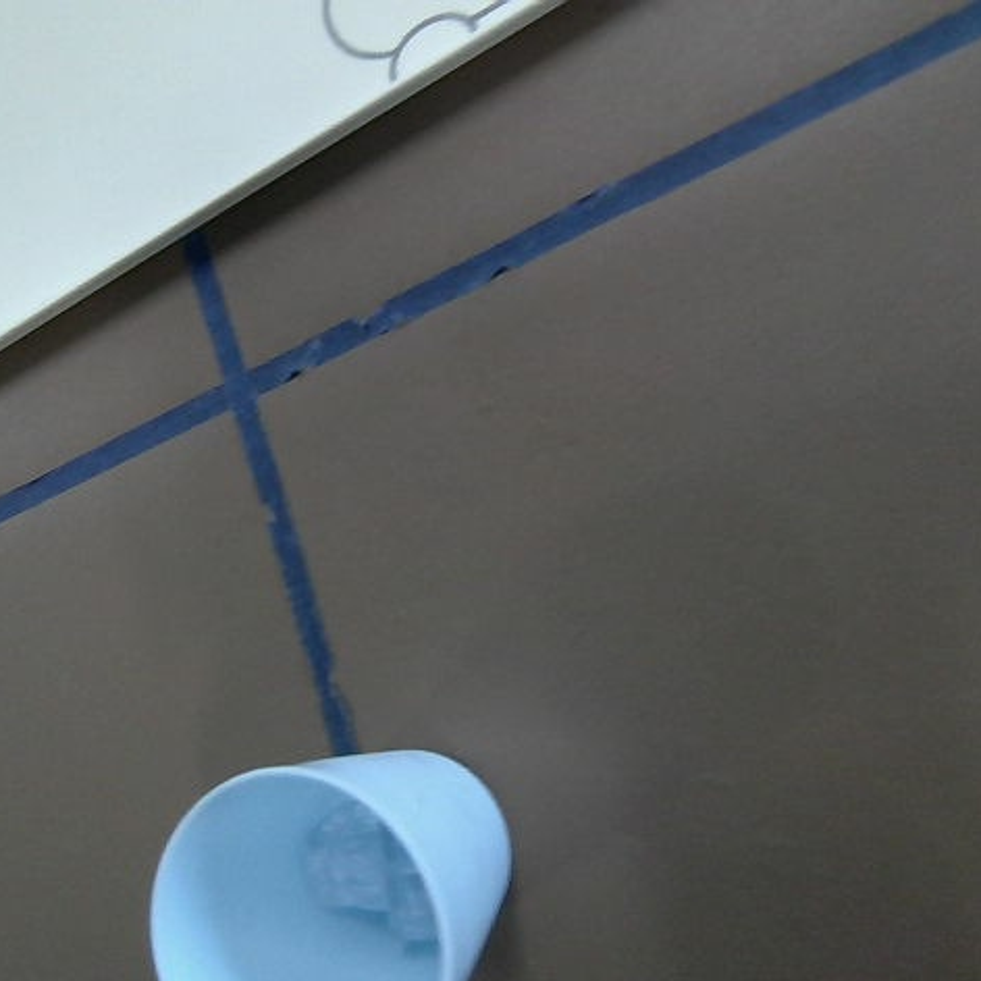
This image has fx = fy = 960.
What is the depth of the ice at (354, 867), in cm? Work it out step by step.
Physical size ≈ 4.5 cm
Edge pixels: (318, 826), (422, 942)
Apparent size = √((422 - 318)² + (942 - 826)²) = 156 px
Depth = focal length × physical size / apparent size = 960 × 4.5 / 156 = 27.7 cm
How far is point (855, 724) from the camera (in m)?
0.25
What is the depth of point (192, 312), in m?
0.34
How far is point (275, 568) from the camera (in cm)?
32.1
